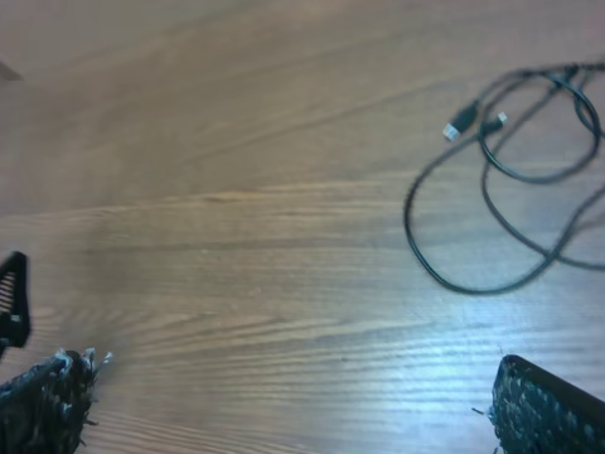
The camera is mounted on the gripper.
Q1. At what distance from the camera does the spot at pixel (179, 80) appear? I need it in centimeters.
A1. It's about 69.3 cm away.

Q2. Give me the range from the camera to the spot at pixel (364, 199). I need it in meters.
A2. Depth: 0.459 m.

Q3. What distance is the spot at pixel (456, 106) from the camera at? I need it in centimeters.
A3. Estimated at 45.9 cm.

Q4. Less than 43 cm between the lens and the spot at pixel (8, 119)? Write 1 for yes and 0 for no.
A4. 0

